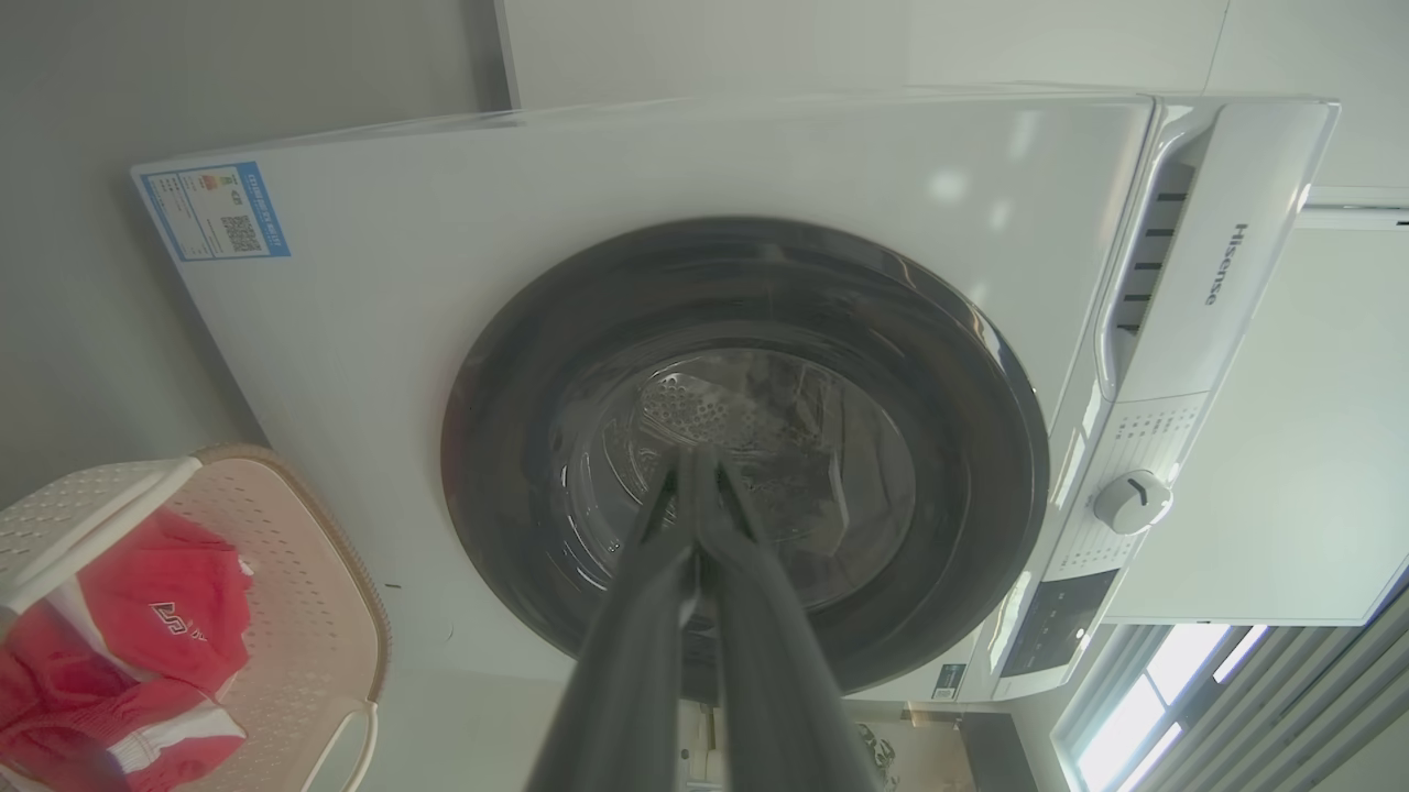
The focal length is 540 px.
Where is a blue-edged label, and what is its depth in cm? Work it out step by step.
Location: (213, 201)
Edge pixels: (209, 166), (220, 259)
Span in the image = √((220 - 209)² + (259 - 166)²) = 94 px
Real span ≈ 7.1 cm
Depth = focal length × real span / span in the image = 540 × 7.1 / 94 = 40.8 cm
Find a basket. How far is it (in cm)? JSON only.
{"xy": [305, 685], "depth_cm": 49.7}
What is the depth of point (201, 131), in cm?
47.8
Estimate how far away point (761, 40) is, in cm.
87.3
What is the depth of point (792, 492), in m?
0.50
